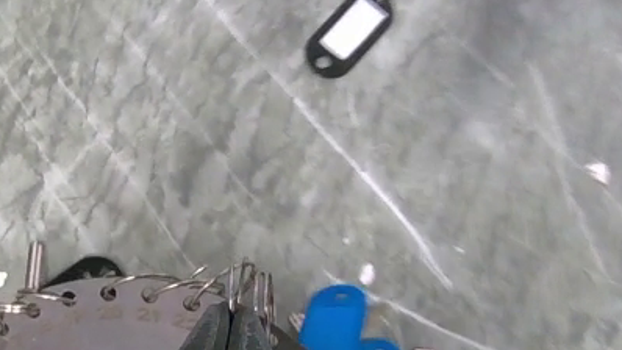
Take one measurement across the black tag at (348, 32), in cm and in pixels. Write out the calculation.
True size ≈ 2.1 cm
Edge pixels: (331, 17), (367, 50)
Apparent size = √((367 - 331)² + (50 - 17)²) = 49 px
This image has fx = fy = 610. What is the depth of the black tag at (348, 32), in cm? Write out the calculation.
Distance from the camera = focal length × true size / apparent size = 610 × 2.1 / 49 = 26.1 cm
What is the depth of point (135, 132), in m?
0.254
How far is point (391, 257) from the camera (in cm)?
23.9
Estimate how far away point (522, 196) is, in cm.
24.6
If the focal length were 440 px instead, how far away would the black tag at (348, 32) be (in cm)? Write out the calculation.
Distance from the camera = focal length × true size / apparent size = 440 × 2.1 / 49 = 18.9 cm
